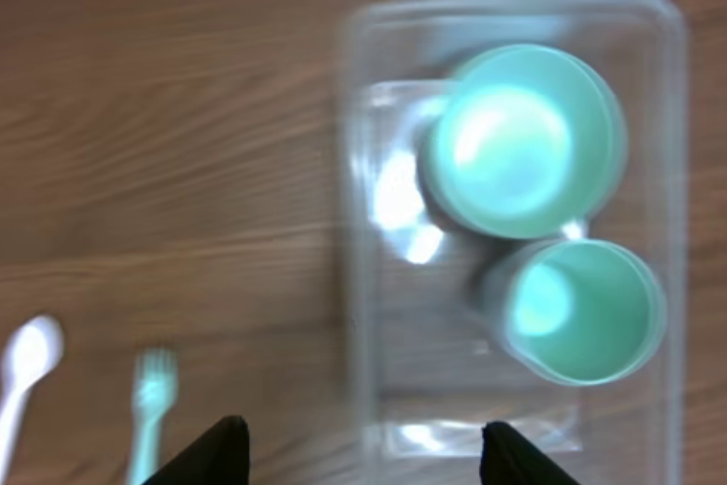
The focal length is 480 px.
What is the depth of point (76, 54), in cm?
36.2
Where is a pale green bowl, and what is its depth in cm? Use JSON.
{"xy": [527, 147], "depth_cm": 34.5}
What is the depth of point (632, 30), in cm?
35.5
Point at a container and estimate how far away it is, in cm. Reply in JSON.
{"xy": [438, 383], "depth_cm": 37.6}
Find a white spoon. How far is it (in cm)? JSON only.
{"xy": [33, 349], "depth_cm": 37.0}
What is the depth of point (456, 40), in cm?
29.1
